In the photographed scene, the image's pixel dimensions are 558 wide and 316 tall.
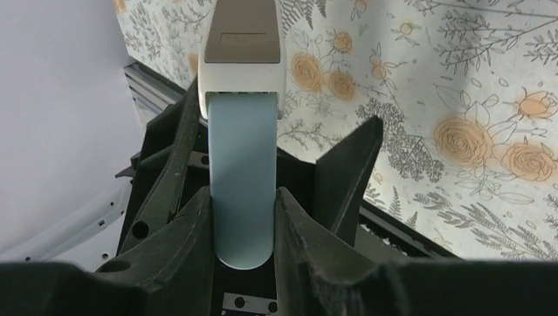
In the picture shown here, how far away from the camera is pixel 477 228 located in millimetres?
302

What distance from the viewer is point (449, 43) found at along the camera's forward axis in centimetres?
24.6

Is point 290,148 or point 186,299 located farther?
point 290,148

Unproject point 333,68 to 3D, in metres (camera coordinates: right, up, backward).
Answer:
(0.046, 0.078, -0.330)

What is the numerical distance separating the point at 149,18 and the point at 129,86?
0.903 feet

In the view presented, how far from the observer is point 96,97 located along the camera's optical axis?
2.450ft

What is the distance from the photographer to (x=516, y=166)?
0.256m

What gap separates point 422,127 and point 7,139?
71.6 centimetres

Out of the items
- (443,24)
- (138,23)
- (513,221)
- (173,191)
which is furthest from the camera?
(138,23)

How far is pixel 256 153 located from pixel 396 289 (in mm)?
90

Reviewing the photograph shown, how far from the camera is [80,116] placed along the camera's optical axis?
0.743 meters

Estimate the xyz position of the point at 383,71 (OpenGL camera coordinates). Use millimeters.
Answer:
(79, 67, -293)

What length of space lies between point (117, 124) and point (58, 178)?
0.548ft

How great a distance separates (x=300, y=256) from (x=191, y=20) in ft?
1.468

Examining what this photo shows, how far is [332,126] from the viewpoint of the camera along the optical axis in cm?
36.8

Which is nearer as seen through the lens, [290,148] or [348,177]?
[348,177]

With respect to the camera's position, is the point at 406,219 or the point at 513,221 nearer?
the point at 513,221

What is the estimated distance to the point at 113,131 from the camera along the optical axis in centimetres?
81.1

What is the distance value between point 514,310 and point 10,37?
0.764 m

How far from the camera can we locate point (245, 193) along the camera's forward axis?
0.414 ft

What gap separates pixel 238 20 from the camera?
4.61 inches

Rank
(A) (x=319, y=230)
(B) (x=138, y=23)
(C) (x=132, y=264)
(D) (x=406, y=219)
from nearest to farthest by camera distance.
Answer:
(C) (x=132, y=264) < (A) (x=319, y=230) < (D) (x=406, y=219) < (B) (x=138, y=23)

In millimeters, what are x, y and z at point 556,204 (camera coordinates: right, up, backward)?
(172, -29, -249)
